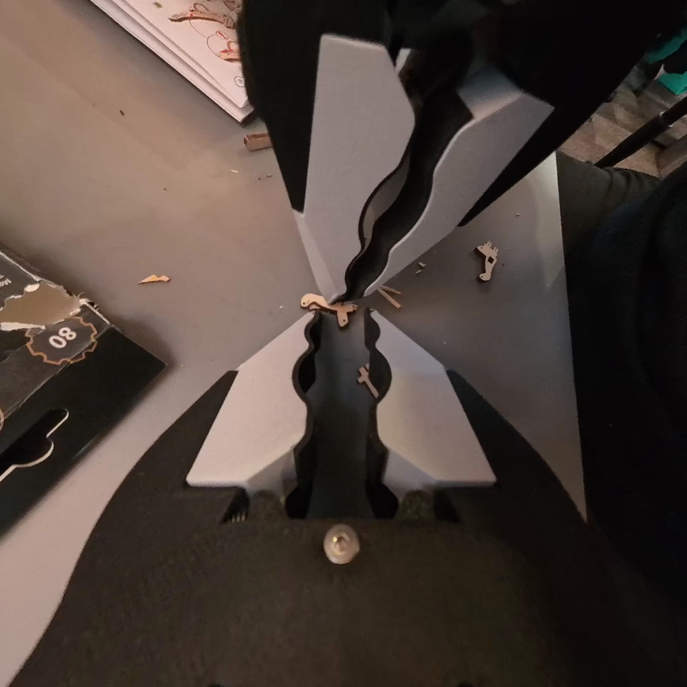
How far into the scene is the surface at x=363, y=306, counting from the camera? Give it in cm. 16.5 cm.
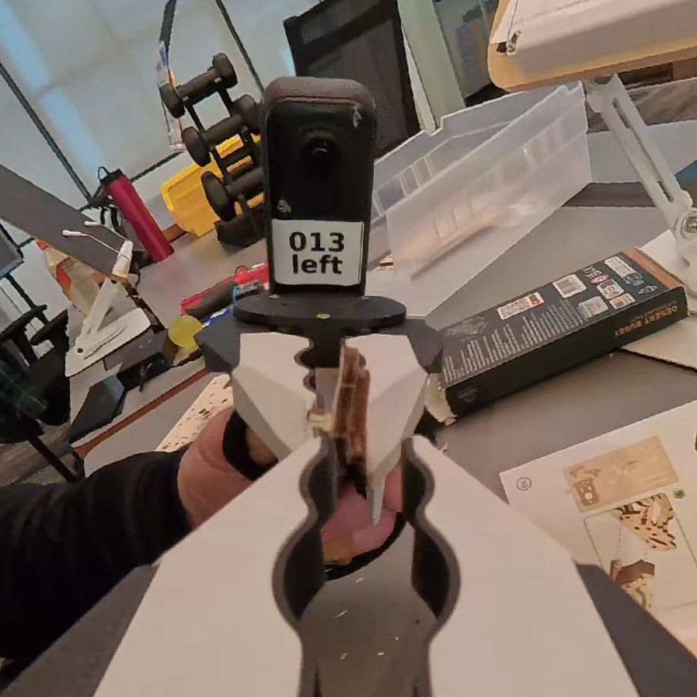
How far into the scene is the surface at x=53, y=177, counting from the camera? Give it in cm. 492.0 cm.
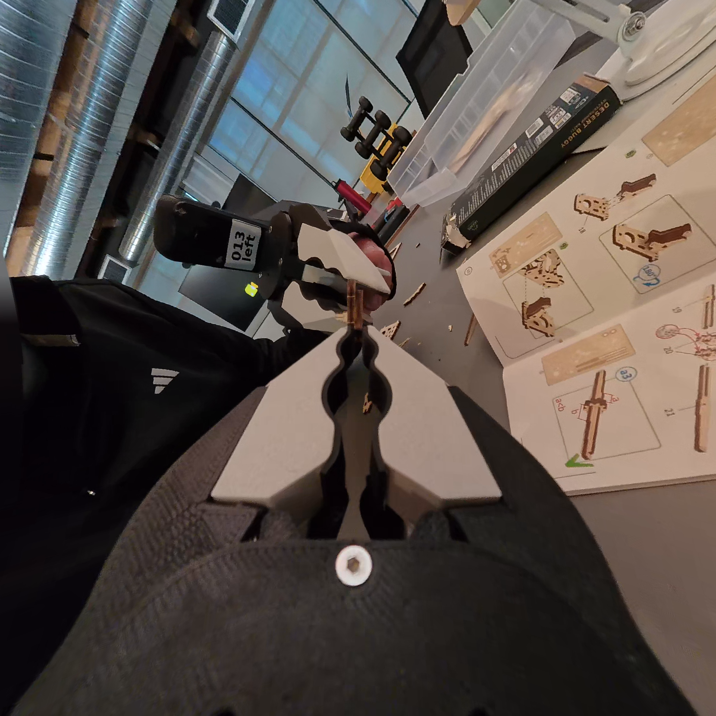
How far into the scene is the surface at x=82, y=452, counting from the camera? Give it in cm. 23.6 cm.
